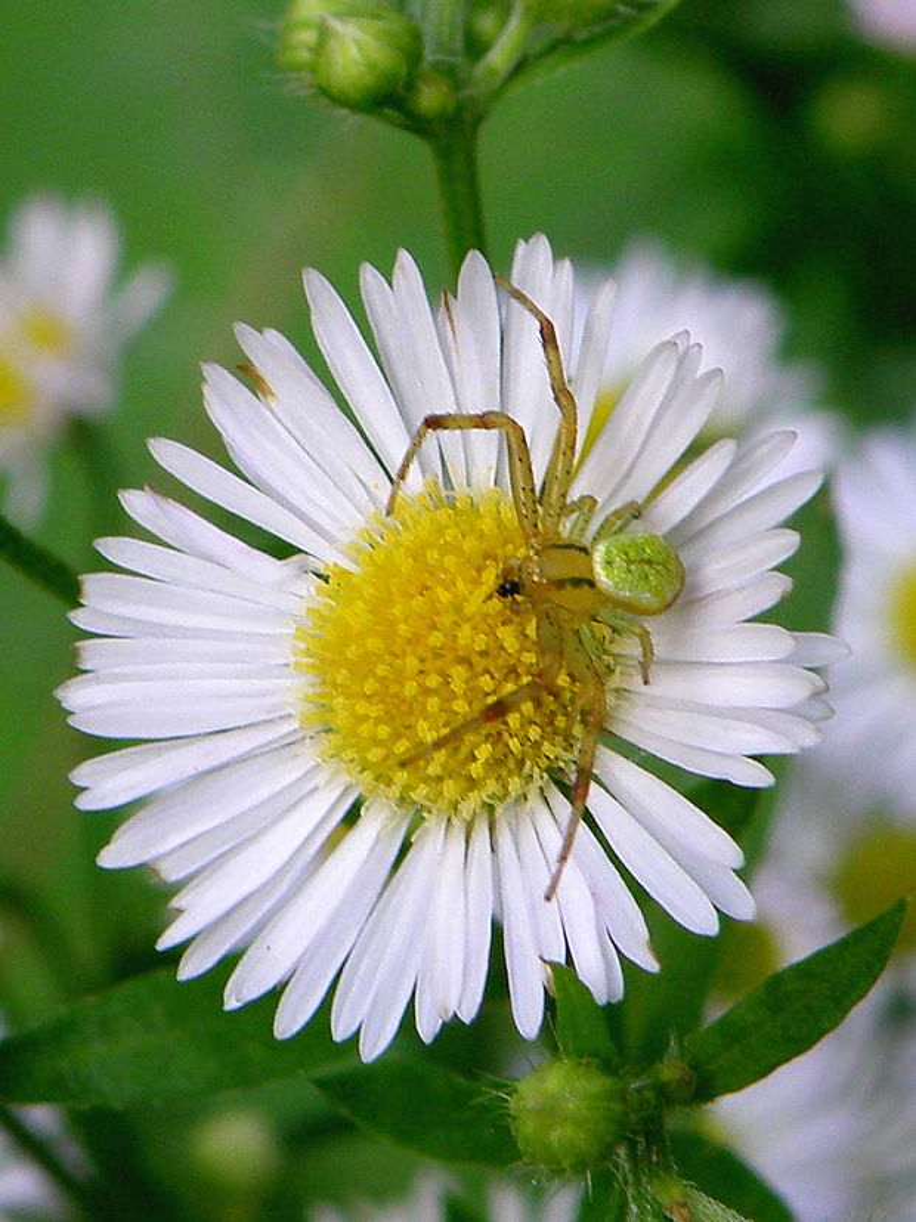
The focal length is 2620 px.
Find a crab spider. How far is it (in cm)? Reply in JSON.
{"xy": [563, 574], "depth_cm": 6.2}
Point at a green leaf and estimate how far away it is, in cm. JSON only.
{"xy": [791, 1009], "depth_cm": 5.3}
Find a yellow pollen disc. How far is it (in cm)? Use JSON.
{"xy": [432, 661], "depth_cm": 5.9}
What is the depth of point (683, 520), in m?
0.056
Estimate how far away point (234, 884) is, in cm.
5.7
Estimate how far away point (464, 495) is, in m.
0.062
